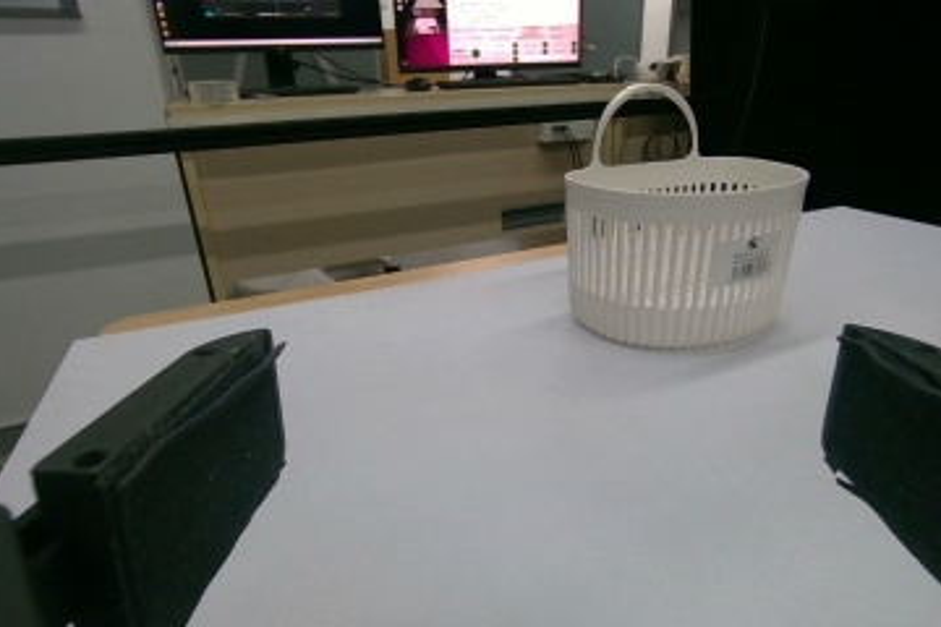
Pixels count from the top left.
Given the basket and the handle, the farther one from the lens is the handle.
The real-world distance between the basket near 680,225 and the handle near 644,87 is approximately 13.3 cm.
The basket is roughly 14.1 cm across.
